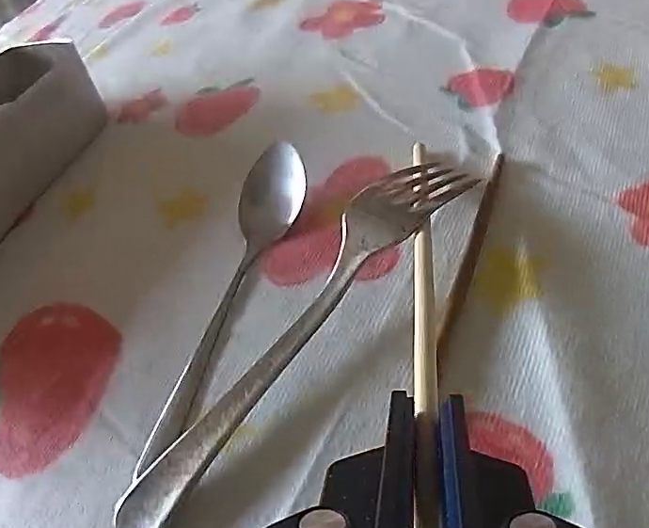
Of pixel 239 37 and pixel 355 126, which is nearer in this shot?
pixel 355 126

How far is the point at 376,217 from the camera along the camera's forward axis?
196 millimetres

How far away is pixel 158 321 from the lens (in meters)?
0.21

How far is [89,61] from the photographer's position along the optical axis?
42.4 cm

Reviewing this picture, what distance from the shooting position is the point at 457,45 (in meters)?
0.29

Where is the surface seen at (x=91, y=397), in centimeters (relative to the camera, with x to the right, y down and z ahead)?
(-8.8, 4.8, 20.0)

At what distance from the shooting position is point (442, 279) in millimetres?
192

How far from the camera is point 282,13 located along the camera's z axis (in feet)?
1.23

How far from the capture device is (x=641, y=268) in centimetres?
17.1

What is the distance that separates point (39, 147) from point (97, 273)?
0.345 ft

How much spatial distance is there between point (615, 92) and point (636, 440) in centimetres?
16.9

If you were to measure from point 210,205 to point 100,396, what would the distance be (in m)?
0.10

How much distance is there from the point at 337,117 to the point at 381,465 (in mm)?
202

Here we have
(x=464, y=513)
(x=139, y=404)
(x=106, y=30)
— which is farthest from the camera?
(x=106, y=30)

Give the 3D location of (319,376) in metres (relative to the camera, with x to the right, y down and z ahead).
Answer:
(-0.002, 0.035, 0.180)

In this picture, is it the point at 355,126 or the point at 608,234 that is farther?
the point at 355,126

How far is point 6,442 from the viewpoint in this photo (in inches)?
7.74

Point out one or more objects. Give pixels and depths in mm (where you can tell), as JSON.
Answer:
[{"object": "fork", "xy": [334, 283], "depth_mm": 202}, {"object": "pale chopstick", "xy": [423, 276]}]
